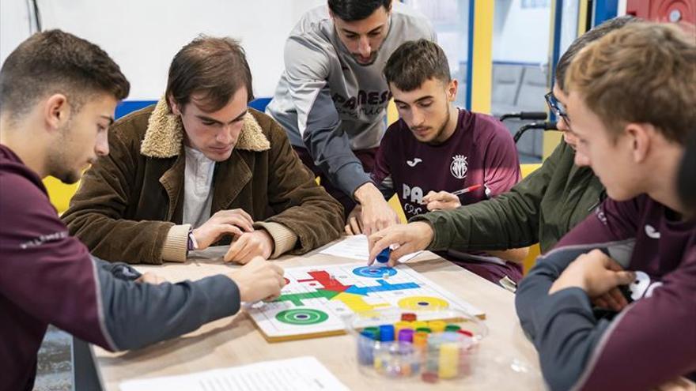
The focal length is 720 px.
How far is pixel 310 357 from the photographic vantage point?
115cm

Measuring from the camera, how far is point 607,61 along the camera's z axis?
1041 millimetres

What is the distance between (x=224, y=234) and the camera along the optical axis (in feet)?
5.96

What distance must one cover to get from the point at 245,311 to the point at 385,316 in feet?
0.94

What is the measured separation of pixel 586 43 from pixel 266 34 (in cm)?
262

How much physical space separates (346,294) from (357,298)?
4 cm

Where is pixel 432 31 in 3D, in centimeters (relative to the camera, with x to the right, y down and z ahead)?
(31, -61, 266)

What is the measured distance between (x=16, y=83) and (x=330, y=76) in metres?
1.42

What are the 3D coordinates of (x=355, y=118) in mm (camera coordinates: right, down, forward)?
(28, -290, 2715)

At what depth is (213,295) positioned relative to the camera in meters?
1.25

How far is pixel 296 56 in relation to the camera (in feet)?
8.30

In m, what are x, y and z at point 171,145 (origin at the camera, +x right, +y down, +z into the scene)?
(-0.48, -0.13, 1.95)

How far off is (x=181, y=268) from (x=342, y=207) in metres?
0.58

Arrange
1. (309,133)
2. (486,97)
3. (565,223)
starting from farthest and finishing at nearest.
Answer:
(486,97)
(309,133)
(565,223)

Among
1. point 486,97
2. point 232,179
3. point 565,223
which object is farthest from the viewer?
point 486,97

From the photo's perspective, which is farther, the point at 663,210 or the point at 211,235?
the point at 211,235

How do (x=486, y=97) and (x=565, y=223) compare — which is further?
(x=486, y=97)

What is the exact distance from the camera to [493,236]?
1.79 m

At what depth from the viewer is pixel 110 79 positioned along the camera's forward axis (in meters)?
1.32

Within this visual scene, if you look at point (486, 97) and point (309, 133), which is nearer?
point (309, 133)

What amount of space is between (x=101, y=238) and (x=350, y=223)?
72 cm

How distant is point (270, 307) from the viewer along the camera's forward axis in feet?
4.50

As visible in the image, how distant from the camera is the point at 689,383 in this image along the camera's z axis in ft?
3.20
